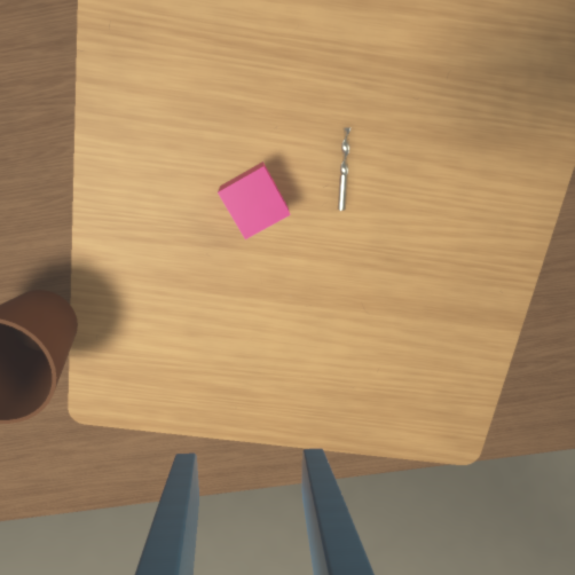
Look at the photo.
Aligning the TCP with the cup requires a shift to the left.
In the pointing direction, the distance still to close between the jaws and the cup is 28.5 centimeters.
To bring the jaws onto the drill bit vertically in the wrist view, the gripper should travel 2.9 centimeters up.
Lining up the fingers on the block means moving them 0.9 centimeters to the right and 1.2 centimeters up.
The lateral and vertical move bringing the gripper in line with the surface at (494,31) is 19.0 centimeters to the right and 13.4 centimeters up.
Relative to the gripper, the drill bit is on the right.
Only counting the approach direction, the drill bit is forward of the fingertip plane by 30.1 centimeters.
